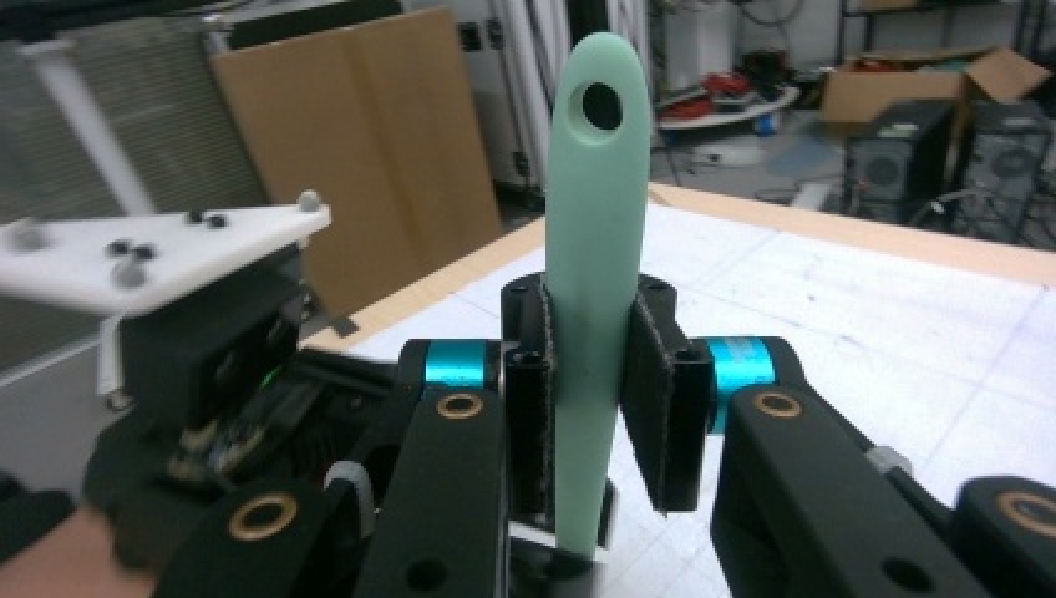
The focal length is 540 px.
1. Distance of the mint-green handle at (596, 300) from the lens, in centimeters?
The depth is 10 centimeters.
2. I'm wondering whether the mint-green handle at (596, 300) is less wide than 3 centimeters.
yep
